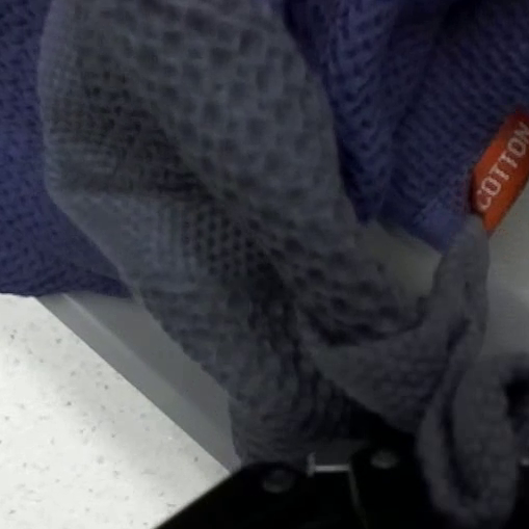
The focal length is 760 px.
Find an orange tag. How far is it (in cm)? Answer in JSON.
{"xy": [510, 167], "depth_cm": 22.5}
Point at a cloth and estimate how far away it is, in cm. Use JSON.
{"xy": [193, 116], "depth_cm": 13.0}
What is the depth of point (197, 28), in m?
0.13
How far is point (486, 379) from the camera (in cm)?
13.6
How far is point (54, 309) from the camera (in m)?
0.27
